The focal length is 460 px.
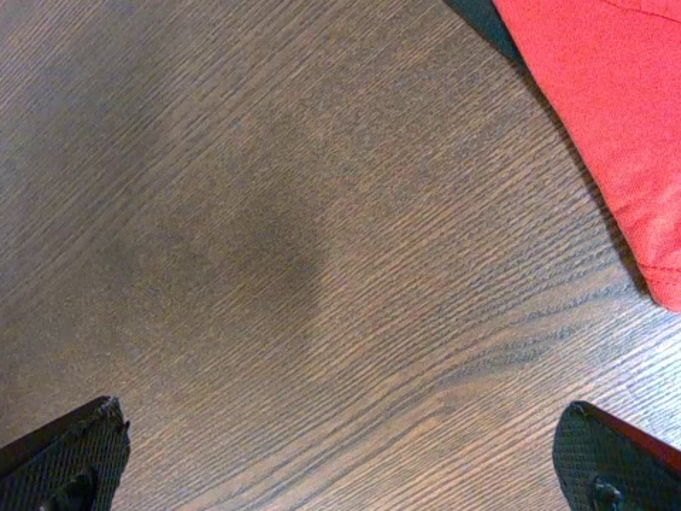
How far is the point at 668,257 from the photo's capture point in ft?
0.58

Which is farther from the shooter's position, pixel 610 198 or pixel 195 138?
pixel 195 138

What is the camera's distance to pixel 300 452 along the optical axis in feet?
0.74

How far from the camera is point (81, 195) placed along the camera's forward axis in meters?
0.26

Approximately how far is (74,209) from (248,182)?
0.11m

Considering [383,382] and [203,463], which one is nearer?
[383,382]

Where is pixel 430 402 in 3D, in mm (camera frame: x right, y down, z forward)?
(41, 67, 209)

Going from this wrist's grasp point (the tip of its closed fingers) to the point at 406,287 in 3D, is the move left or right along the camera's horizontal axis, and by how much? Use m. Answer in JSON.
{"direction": "right", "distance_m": 0.031}

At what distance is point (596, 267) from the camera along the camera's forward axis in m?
0.19

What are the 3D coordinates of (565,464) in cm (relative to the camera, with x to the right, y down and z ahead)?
(4.5, 4.2, 9.2)

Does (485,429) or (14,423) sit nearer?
(485,429)

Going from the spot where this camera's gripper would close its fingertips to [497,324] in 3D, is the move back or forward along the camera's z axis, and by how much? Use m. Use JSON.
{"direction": "forward", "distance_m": 0.107}

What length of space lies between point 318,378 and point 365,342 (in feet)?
0.10

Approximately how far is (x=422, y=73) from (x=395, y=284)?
0.10 m

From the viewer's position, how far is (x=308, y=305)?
22.4 centimetres

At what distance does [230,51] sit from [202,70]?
0.02 m

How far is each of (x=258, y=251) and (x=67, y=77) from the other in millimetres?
158

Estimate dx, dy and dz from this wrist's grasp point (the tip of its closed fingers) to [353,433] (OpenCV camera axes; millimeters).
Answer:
(7, 50, 123)

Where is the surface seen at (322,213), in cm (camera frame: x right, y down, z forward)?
(-0.8, -2.0, 22.3)

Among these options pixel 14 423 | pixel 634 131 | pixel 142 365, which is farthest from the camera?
pixel 14 423

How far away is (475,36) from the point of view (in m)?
0.21

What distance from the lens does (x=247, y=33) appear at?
0.770 ft

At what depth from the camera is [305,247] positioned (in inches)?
8.87

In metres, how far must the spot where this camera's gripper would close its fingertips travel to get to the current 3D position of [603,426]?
0.05

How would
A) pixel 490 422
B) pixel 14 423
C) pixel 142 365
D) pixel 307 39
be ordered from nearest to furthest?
pixel 490 422
pixel 307 39
pixel 142 365
pixel 14 423

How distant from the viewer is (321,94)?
0.736 ft

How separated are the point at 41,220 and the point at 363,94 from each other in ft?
0.66
